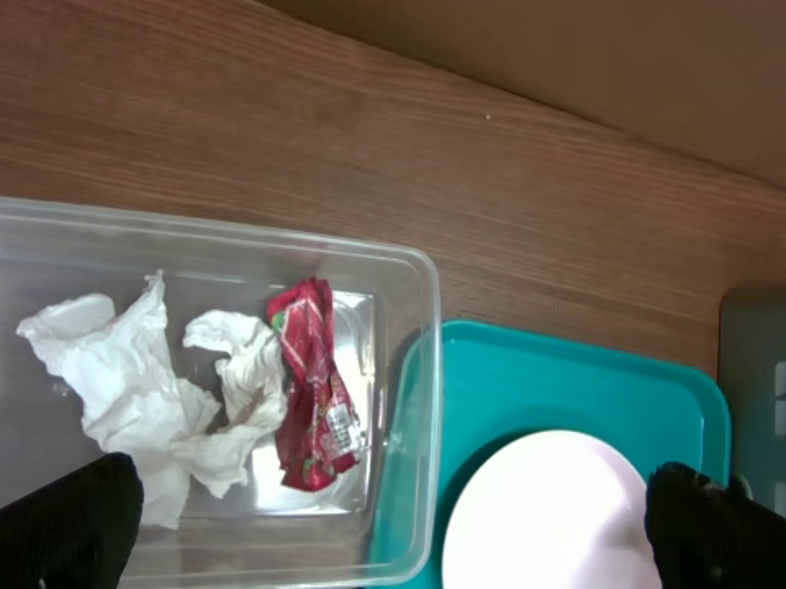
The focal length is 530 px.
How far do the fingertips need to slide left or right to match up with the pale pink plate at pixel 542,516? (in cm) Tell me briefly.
From here, 11.3 centimetres right.

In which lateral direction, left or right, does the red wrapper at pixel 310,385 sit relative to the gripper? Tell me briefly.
I'd say left.

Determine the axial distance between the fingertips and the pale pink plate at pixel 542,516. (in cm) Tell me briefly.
Looks like 22.6 centimetres.

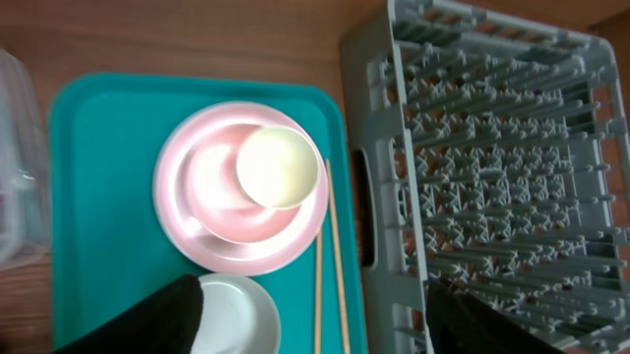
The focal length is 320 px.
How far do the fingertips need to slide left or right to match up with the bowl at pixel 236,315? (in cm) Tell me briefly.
From here, 8.3 centimetres left.

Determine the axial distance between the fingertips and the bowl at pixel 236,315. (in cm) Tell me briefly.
Looks like 16.7 centimetres.

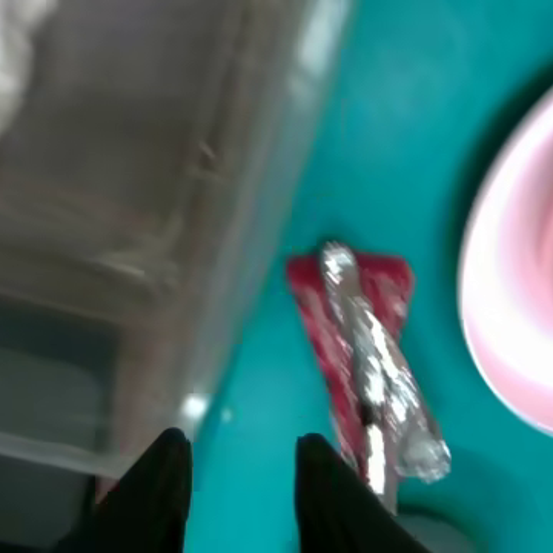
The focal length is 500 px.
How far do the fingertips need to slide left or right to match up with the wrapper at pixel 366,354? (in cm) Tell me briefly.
From here, 5.0 centimetres right.

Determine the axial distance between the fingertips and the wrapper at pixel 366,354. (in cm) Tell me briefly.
Looks like 9.7 centimetres.

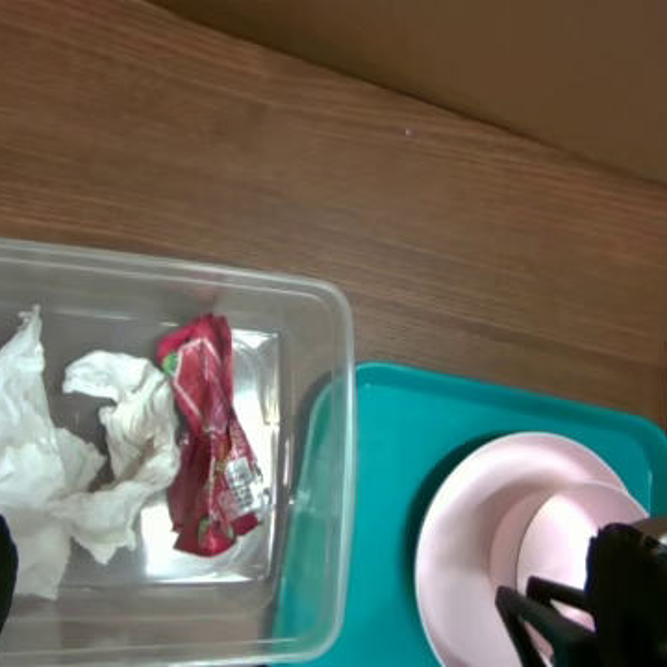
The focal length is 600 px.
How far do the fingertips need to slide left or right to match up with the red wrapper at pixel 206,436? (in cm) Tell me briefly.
From here, 5.8 centimetres left.

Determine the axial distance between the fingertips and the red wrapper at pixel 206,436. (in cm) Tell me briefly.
Looks like 21.9 centimetres.

